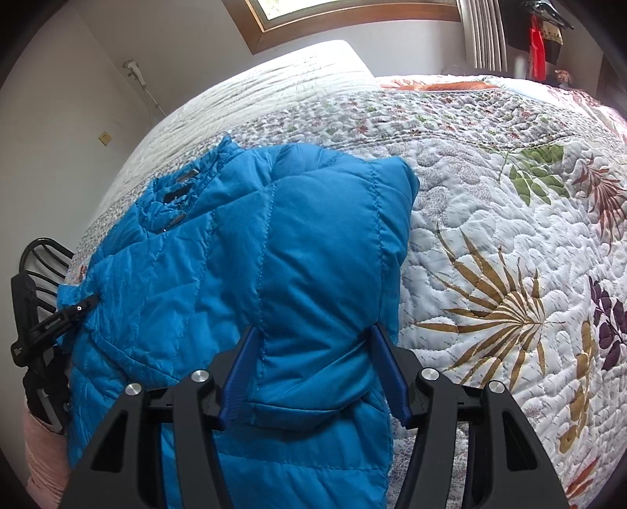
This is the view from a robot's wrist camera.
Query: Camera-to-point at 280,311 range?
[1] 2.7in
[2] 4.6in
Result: 2
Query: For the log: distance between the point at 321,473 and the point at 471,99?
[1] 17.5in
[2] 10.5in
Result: 1
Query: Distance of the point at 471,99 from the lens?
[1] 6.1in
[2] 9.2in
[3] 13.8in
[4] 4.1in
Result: 2
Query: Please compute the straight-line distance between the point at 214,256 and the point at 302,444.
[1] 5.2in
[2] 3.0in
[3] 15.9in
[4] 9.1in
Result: 1
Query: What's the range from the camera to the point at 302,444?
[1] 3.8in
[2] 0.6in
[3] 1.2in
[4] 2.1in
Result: 1
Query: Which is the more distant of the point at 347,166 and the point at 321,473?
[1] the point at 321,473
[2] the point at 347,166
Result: 2
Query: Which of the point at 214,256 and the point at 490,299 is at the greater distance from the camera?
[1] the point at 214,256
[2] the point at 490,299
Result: 1
